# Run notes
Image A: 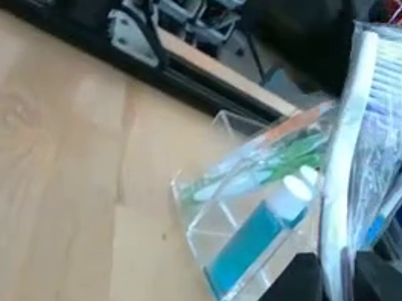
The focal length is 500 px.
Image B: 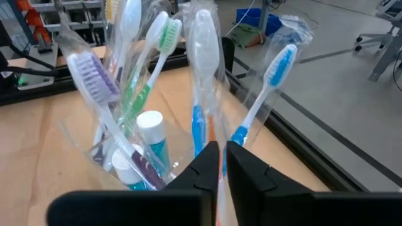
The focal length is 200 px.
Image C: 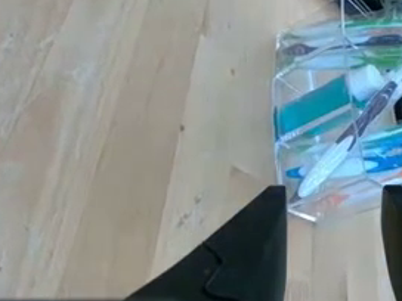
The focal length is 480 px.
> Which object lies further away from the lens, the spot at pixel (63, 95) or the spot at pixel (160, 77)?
the spot at pixel (160, 77)
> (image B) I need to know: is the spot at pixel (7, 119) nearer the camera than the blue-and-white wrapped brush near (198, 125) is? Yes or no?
no
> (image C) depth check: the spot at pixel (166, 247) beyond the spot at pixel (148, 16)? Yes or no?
no
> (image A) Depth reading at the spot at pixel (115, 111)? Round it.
roughly 46 cm
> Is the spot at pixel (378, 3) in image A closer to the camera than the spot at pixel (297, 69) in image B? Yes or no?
yes
